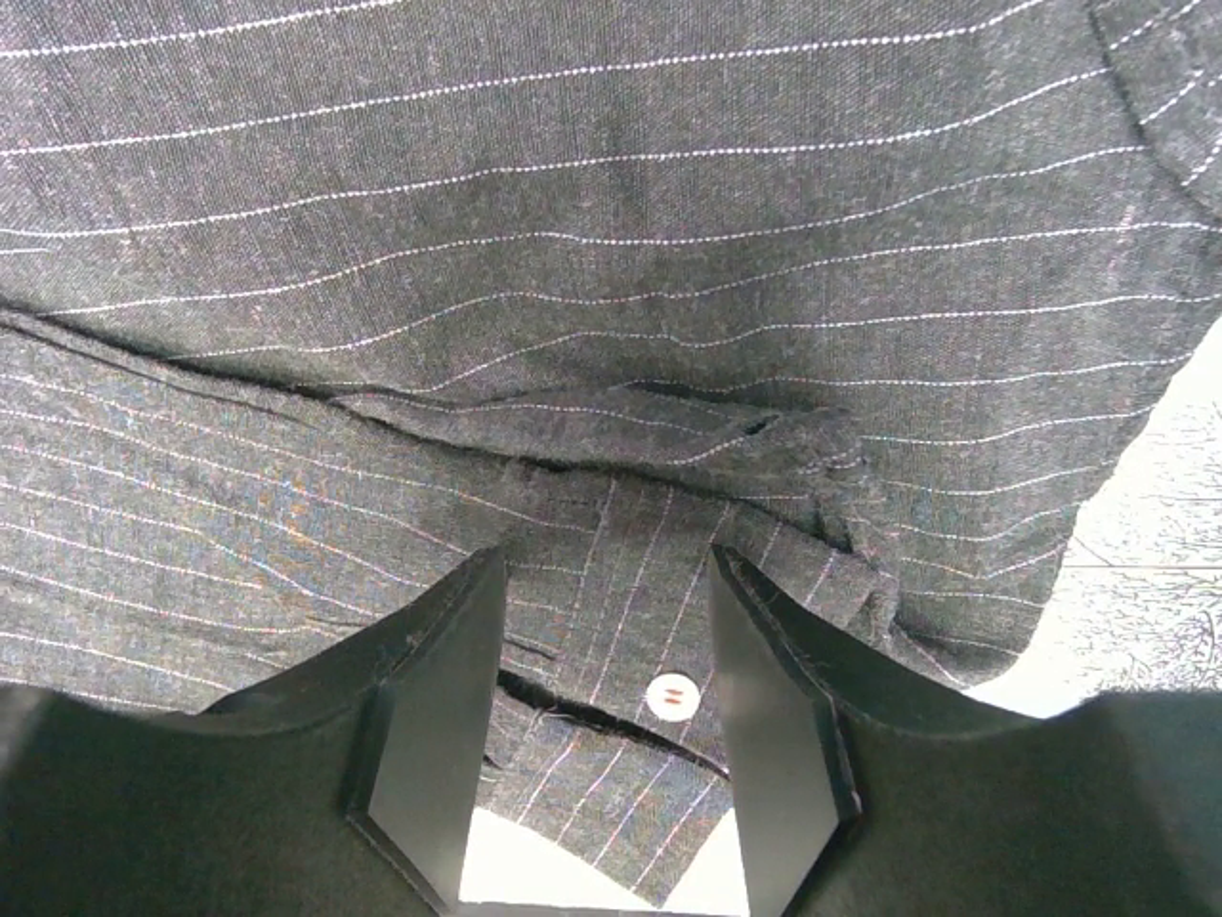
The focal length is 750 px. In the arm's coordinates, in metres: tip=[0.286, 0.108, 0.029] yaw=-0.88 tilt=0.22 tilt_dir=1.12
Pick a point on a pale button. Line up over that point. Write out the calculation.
Pale button: pixel (669, 696)
Spot straight below the gripper: (604, 563)
Gap right in the picture ≈ 0.015 m
Gap up in the picture ≈ -0.033 m
Picture right, in the arm's axes = (cos(yaw), sin(yaw)) = (cos(-0.88), sin(-0.88)) = (0.637, -0.771)
Picture up, in the arm's axes = (-sin(yaw), cos(yaw)) = (0.771, 0.637)
Move = gap right × picture right + gap up × picture up = 0.015 × (0.637, -0.771) + (-0.033) × (0.771, 0.637) = (-0.016, -0.033) m
New position = tip + move = (0.286, 0.108) + (-0.016, -0.033) = (0.270, 0.075) m
Distance to move = √((-0.016)² + (-0.033)²) = 0.037 m
Already lined up (within 0.02 m)? 0.037 ≥ 0.02, so no
